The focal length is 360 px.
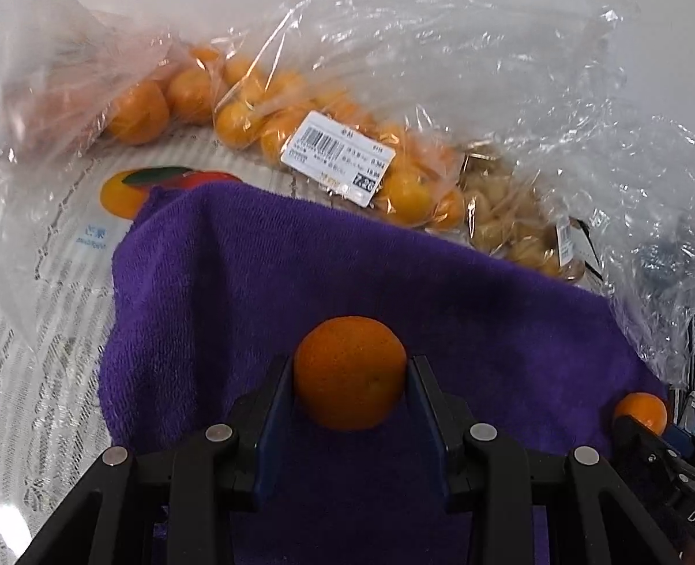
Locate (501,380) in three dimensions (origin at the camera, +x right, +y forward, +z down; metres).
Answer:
(0.083, 0.175, 0.054)

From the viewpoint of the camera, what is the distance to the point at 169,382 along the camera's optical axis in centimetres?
9.8

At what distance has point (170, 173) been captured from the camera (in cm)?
17.5

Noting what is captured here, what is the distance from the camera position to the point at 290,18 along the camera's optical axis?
17.0 cm

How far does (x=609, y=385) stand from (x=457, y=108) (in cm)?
22.8

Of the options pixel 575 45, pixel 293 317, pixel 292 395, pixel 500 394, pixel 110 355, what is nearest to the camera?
pixel 110 355

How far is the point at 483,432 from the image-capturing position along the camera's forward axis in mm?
76

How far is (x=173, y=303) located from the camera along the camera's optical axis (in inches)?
4.13

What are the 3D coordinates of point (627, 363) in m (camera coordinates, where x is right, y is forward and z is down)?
(0.208, 0.199, 0.062)

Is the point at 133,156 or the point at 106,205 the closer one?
the point at 106,205

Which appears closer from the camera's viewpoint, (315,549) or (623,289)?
(315,549)

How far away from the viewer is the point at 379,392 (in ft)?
0.367

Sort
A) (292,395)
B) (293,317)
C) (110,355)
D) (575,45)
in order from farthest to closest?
(575,45) → (293,317) → (292,395) → (110,355)

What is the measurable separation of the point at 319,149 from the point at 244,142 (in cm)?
4.6

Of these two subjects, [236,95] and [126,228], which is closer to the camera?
[126,228]

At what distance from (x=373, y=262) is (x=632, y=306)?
213 millimetres

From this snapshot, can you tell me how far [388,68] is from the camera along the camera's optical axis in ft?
0.641

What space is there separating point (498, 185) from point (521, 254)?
5.1 cm

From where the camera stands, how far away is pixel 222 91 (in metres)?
0.188

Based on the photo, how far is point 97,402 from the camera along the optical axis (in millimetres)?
107

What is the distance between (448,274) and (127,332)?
0.463ft

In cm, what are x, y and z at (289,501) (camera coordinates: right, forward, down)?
(-2.1, 11.2, 8.1)

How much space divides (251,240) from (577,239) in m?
0.215
